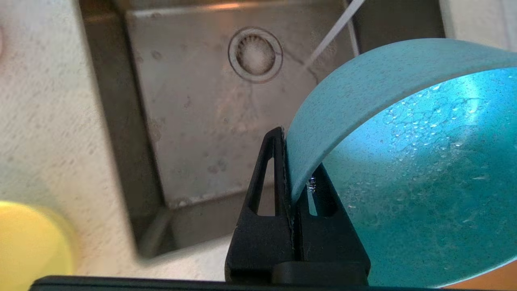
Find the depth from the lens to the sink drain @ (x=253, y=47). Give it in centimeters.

53.3 cm

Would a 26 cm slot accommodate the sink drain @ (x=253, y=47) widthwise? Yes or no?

yes

